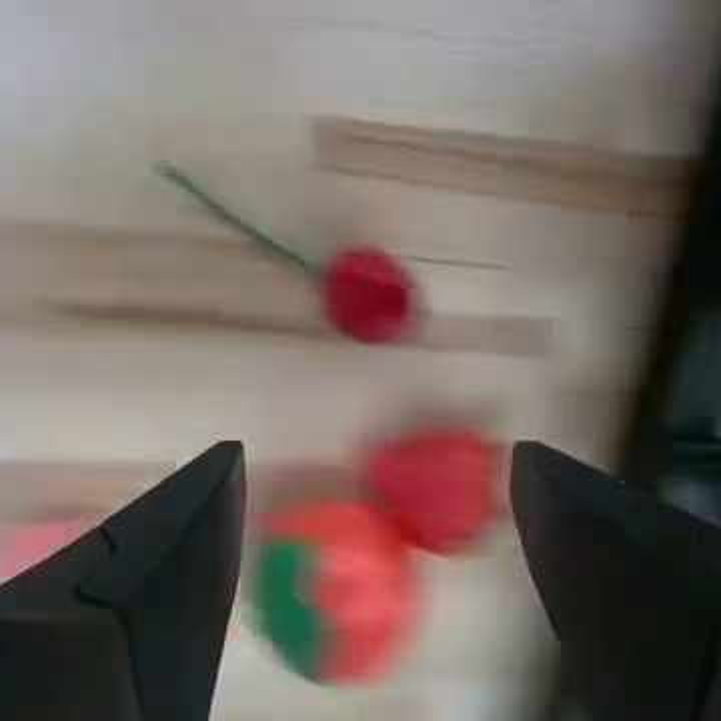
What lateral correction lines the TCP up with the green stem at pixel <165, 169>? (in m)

left 0.047

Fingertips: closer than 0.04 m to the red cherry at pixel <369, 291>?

Nope

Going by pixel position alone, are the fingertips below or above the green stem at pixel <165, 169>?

Below

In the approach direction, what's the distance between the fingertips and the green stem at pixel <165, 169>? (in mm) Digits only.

51

